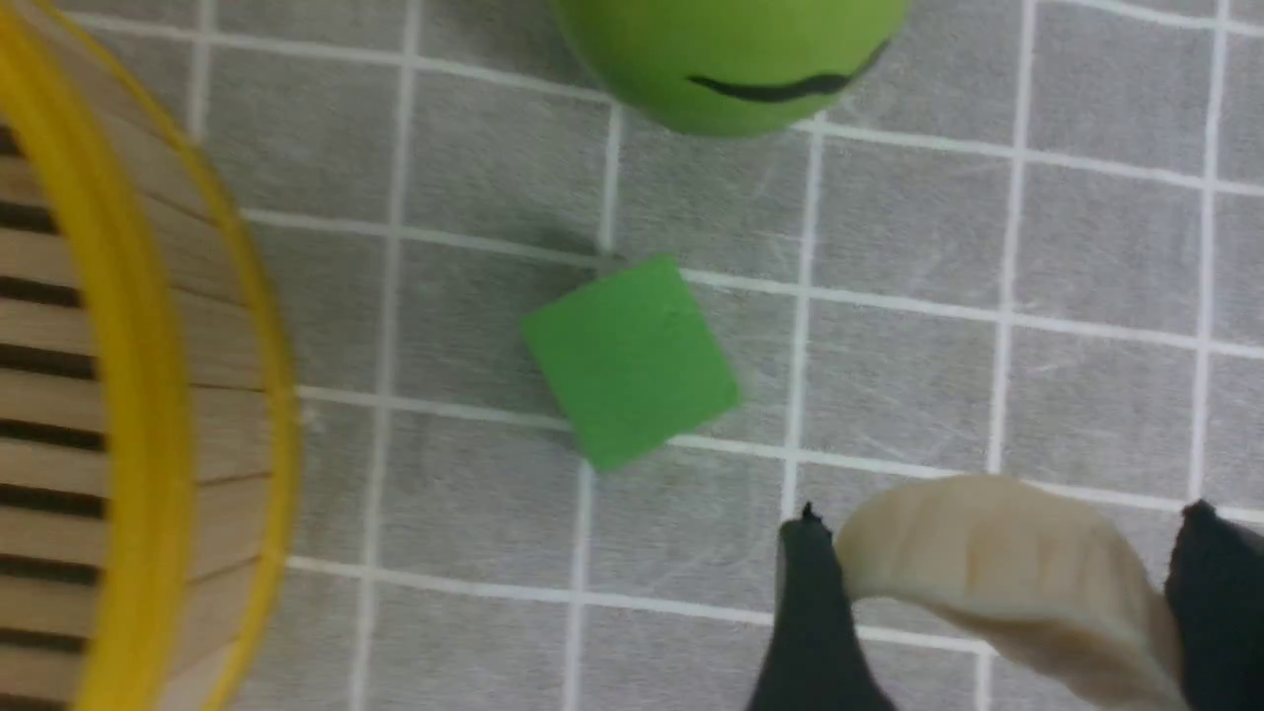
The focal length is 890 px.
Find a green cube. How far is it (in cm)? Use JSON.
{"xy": [620, 342], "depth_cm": 17.9}
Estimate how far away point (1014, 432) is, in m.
0.22
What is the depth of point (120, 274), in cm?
15.0
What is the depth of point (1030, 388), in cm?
21.8
